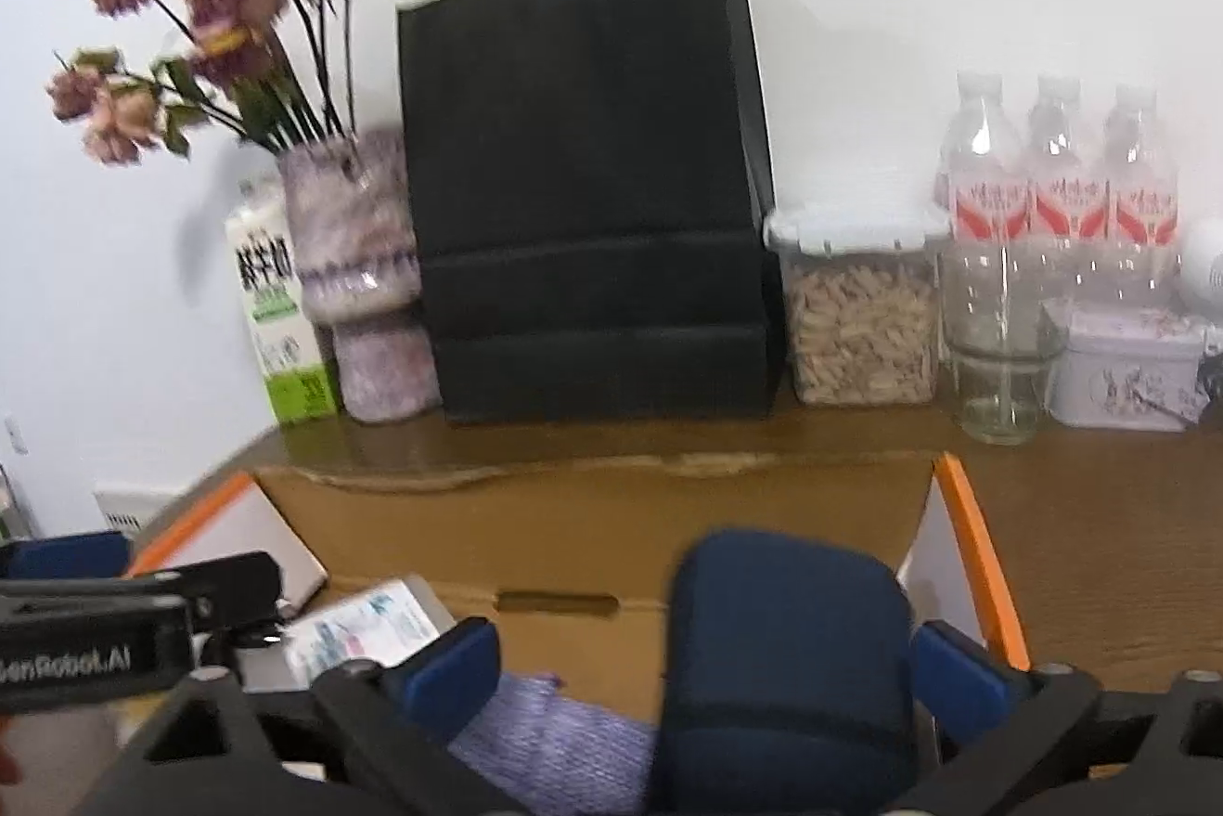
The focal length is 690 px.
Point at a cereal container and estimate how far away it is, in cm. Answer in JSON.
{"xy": [858, 268], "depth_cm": 41.1}
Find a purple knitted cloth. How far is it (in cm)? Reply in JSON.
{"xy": [570, 758], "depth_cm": 15.1}
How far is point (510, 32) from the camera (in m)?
0.38
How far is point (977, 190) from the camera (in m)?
0.42
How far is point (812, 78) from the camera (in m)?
0.45
